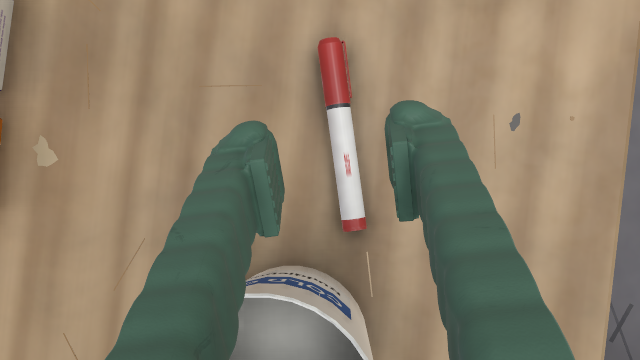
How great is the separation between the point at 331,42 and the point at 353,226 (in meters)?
0.13

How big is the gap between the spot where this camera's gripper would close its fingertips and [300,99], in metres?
0.17

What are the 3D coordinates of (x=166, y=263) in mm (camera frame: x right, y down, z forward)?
(-39, 21, 136)

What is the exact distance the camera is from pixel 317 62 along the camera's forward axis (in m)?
0.39

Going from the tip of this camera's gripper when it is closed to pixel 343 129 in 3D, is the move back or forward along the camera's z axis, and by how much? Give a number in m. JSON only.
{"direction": "forward", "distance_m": 0.138}

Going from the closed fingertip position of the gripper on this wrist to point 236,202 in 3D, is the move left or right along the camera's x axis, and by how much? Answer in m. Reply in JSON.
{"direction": "left", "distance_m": 0.033}

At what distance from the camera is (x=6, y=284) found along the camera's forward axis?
406mm

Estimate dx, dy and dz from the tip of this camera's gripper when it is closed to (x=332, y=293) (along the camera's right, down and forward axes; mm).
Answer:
(2, 76, 86)

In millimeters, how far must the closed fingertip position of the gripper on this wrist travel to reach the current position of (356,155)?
145

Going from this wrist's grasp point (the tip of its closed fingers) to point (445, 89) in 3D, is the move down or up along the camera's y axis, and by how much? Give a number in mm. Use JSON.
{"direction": "up", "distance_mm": 56}

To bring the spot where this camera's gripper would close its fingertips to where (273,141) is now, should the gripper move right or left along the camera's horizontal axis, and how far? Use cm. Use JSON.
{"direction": "left", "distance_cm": 2.6}

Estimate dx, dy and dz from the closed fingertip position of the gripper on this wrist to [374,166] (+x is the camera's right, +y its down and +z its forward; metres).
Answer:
(0.033, -0.001, 0.153)

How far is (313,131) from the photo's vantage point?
1.279 feet

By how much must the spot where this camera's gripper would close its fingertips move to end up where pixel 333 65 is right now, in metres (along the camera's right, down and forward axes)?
(0.003, -0.070, 0.137)

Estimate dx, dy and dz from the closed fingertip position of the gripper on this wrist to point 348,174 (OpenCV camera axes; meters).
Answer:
(0.014, 0.005, 0.137)

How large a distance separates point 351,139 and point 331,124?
0.02 metres

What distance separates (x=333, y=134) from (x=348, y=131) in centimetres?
1.1

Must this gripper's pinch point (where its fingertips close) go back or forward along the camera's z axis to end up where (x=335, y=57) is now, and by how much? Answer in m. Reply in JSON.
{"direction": "forward", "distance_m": 0.138}

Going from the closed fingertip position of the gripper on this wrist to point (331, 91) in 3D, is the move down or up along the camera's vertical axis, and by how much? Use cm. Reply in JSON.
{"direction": "up", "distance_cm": 5.3}

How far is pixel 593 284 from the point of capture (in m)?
0.38
